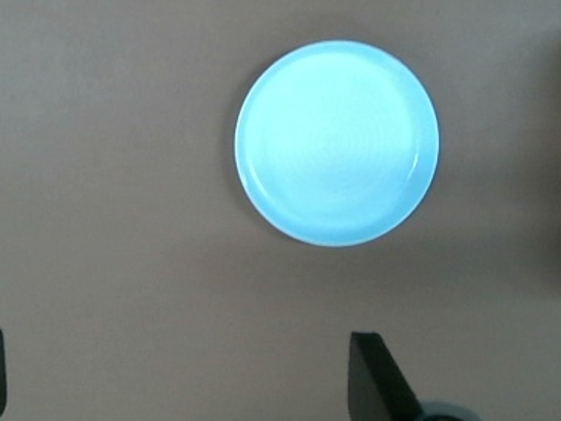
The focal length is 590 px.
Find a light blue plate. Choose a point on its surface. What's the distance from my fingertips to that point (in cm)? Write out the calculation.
Where the fingertips would meet: at (176, 365), depth ≈ 16.4 cm
Light blue plate: at (337, 130), depth ≈ 54.5 cm
Ahead = object depth - fingertip depth = 54.5 - 16.4 = 38.1 cm
Right of the fingertips ≈ 12.6 cm
Down from the fingertips ≈ -7.5 cm
Straight-line distance = sqrt(ahead^2 + right^2 + down^2) = sqrt(38.1^2 + 12.6^2 + (-7.5)^2) = 40.8 cm
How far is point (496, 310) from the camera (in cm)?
56.2
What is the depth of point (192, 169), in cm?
55.2
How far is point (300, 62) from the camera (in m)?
0.538
